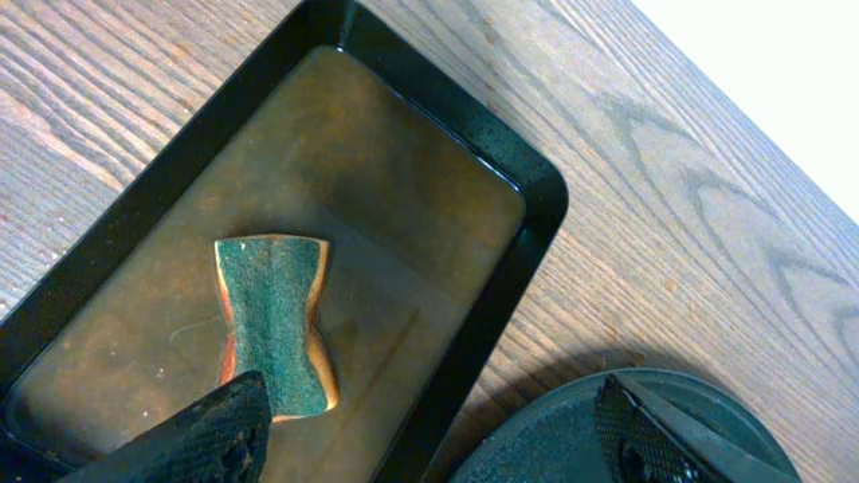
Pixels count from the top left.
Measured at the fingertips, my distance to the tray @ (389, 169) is 19 centimetres.
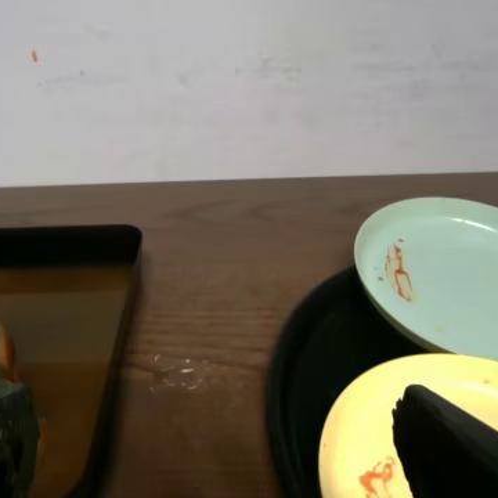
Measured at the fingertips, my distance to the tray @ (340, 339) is 26 centimetres.
